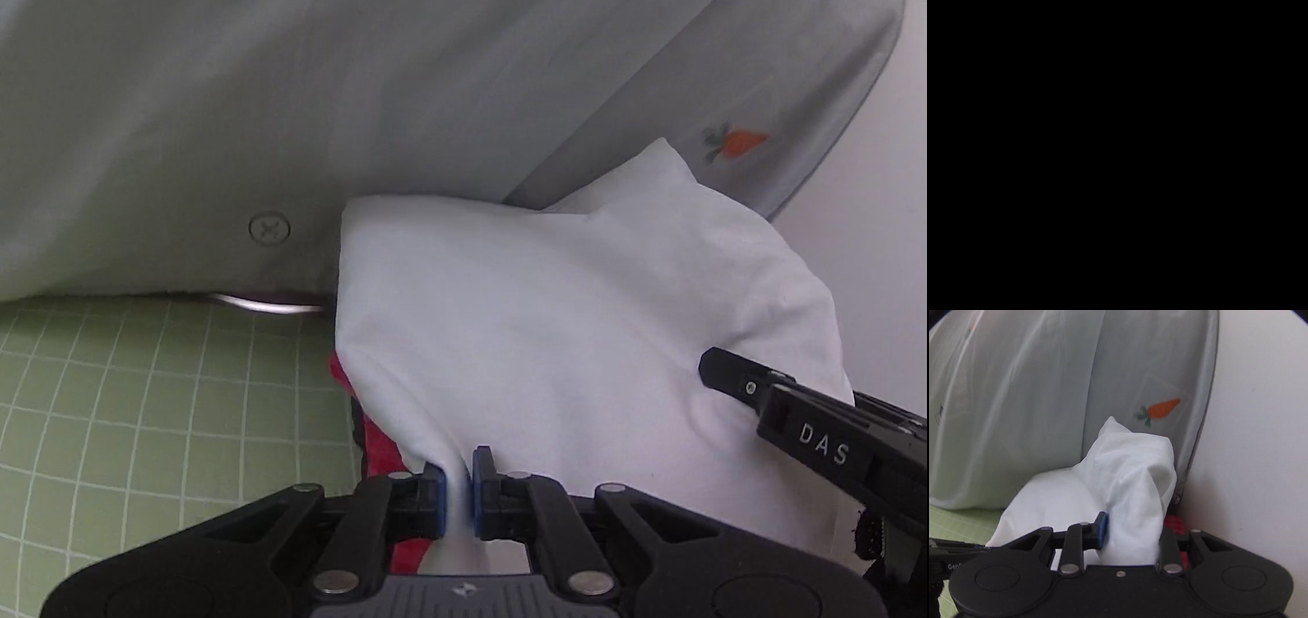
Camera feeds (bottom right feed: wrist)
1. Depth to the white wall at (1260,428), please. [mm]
129 millimetres
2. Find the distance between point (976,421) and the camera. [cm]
20.4 centimetres
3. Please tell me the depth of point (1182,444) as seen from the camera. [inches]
10.5 inches
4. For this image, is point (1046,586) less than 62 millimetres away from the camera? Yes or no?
Yes
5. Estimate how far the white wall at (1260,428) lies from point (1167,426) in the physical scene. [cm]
14.7 centimetres
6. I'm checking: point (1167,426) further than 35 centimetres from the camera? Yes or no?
No
